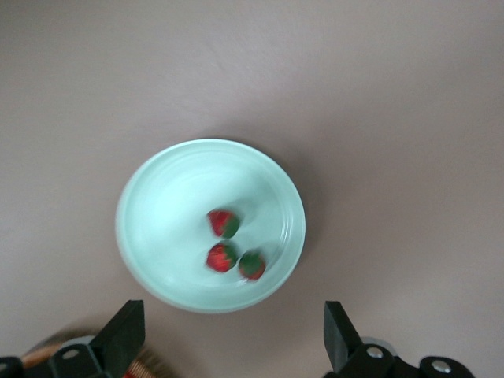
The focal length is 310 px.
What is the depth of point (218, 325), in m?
0.389
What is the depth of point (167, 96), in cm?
31.1
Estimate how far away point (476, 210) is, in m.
0.357
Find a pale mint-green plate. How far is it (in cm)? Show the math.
Location: (157, 212)
Opposite edges: (210, 138), (210, 313)
Apparent span = 313 - 138 = 175 px
Real span ≈ 19.9 cm
Depth = focal length · real span / apparent span = 310 · 19.9 / 175 = 35.3 cm
